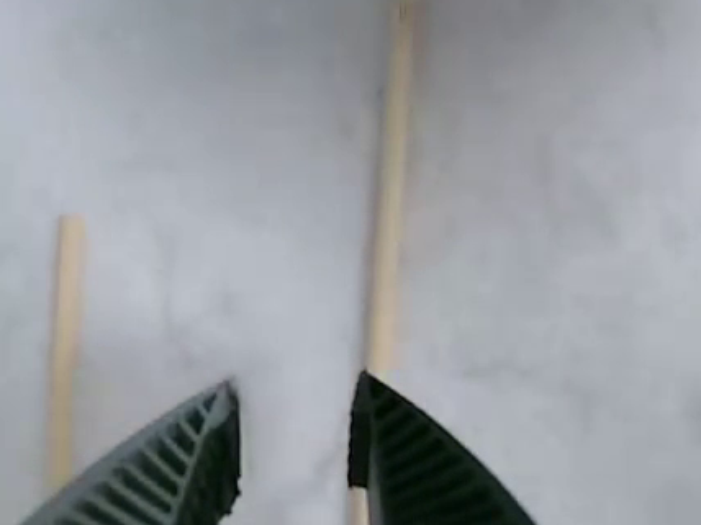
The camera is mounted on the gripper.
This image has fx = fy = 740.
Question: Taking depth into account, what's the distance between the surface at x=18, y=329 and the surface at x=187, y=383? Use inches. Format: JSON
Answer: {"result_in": 1.6}

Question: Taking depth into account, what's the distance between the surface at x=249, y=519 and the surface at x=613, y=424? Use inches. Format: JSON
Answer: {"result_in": 3.0}

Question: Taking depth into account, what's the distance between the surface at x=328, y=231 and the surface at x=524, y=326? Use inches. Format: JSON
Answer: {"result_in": 1.7}

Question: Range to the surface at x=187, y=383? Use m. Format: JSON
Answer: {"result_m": 0.160}

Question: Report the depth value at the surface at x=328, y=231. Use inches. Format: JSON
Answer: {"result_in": 6.3}

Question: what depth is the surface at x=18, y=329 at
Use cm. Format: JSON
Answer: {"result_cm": 16.4}

